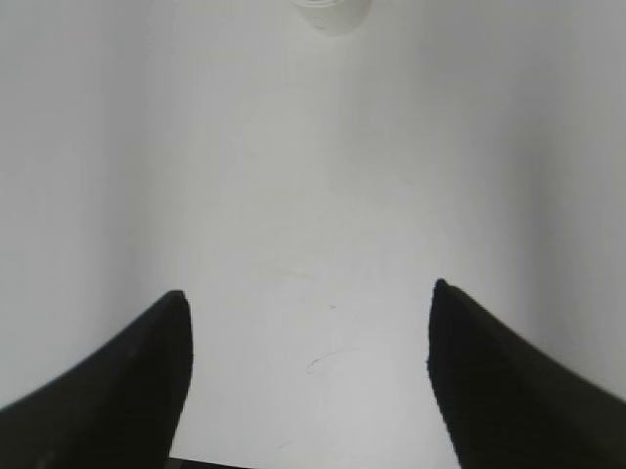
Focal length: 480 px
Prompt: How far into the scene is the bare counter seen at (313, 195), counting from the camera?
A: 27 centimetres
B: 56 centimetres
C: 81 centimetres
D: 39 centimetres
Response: D

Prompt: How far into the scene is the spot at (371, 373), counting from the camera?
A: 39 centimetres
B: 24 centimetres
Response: A

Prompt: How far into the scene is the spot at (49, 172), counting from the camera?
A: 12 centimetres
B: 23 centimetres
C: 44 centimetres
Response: C

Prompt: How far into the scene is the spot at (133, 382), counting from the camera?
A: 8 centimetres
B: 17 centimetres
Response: A

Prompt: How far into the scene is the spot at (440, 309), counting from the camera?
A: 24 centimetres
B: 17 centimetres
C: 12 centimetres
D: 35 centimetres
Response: C

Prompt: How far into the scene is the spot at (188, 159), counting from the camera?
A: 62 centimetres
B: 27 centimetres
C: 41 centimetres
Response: C

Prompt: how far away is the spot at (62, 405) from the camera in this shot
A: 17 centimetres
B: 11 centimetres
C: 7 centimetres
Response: C

